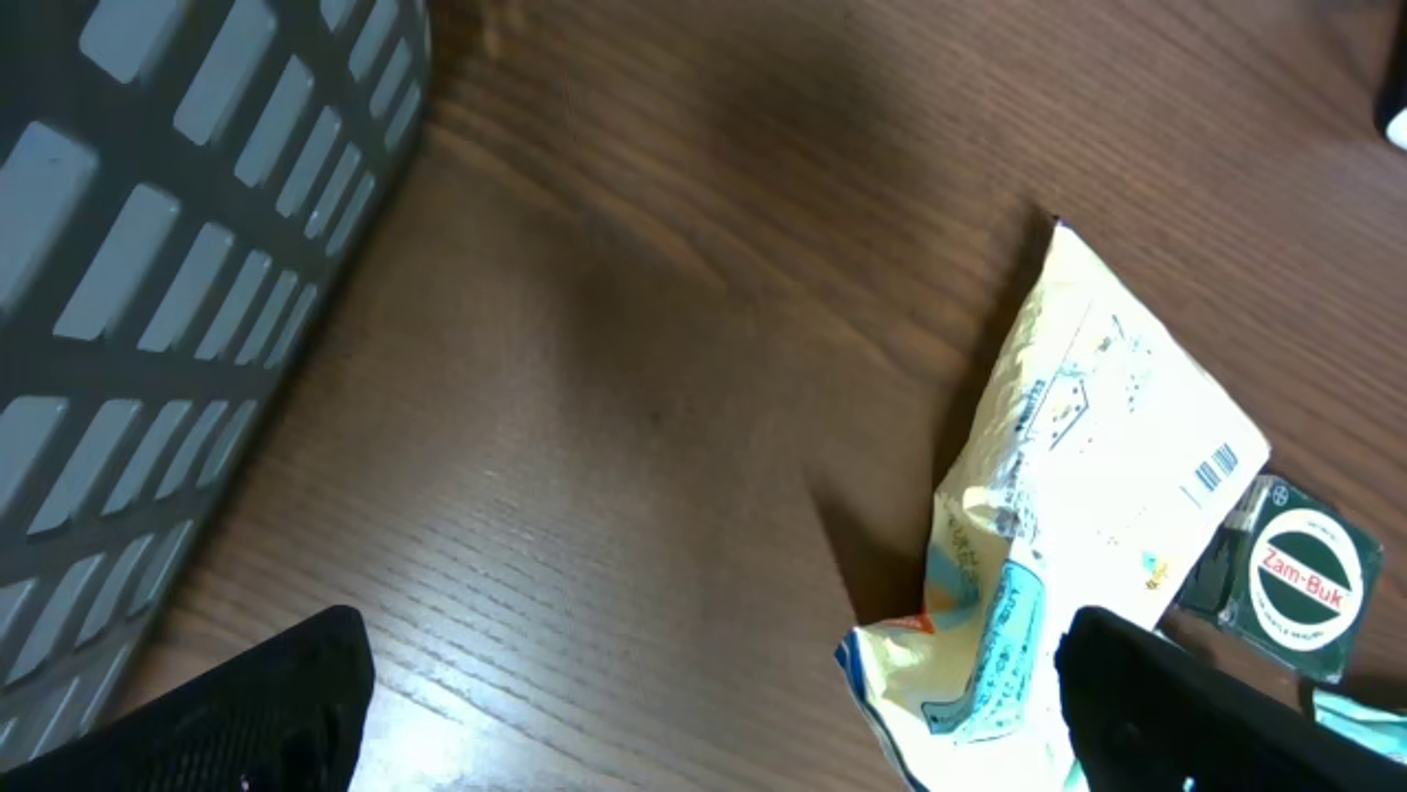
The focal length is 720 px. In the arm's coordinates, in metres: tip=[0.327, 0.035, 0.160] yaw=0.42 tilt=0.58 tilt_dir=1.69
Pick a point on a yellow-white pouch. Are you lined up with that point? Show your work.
Yellow-white pouch: at (1115, 452)
Spot straight below the gripper: (615, 530)
Offset right in the picture ≈ 0.170 m
Offset up in the picture ≈ 0.030 m
Picture right, in the arm's axes = (cos(yaw), sin(yaw)) = (cos(0.42), sin(0.42)) = (0.913, 0.408)
Picture up, in the arm's axes = (-sin(yaw), cos(yaw)) = (-0.408, 0.913)
Move = offset right × picture right + offset up × picture up = 0.170 × (0.913, 0.408) + 0.030 × (-0.408, 0.913) = (0.143, 0.097) m
New position = tip + move = (0.327, 0.035) + (0.143, 0.097) = (0.470, 0.132) m
Length of the move = √(0.143² + 0.097²) = 0.173 m
Lined up (within 0.02 m)? 0.173 ≥ 0.02, so no
